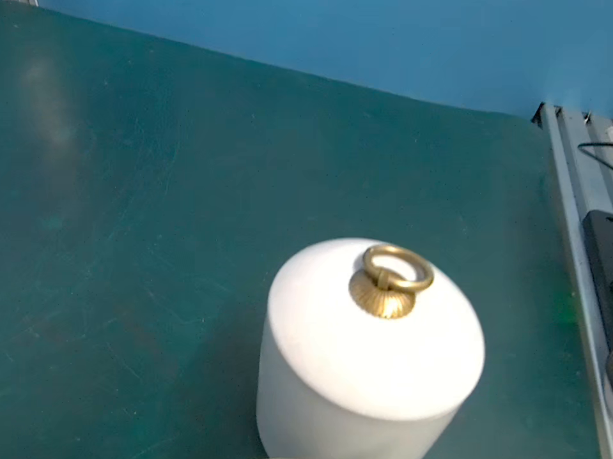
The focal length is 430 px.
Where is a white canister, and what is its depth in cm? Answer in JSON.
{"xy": [372, 349], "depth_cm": 13.1}
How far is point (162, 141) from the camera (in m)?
0.344
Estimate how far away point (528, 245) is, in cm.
30.5
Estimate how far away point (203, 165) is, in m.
0.327
